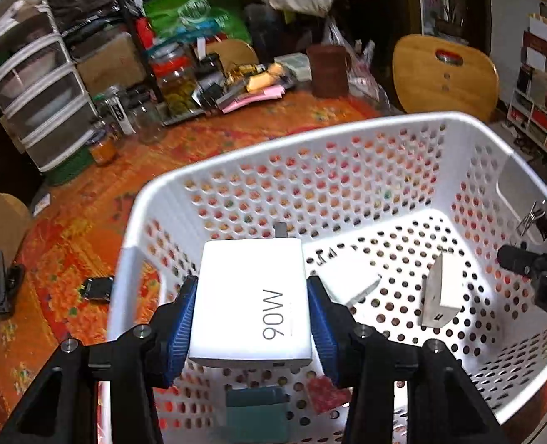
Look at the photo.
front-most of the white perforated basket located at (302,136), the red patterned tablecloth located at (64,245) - the white perforated basket
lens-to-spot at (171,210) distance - 19.7 cm
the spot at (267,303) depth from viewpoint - 10.3 cm
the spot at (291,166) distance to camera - 20.8 cm
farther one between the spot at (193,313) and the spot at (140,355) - the spot at (193,313)
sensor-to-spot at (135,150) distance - 52.8 cm
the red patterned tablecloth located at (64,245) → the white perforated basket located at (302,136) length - 45.3 cm
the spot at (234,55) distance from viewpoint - 86.5 cm
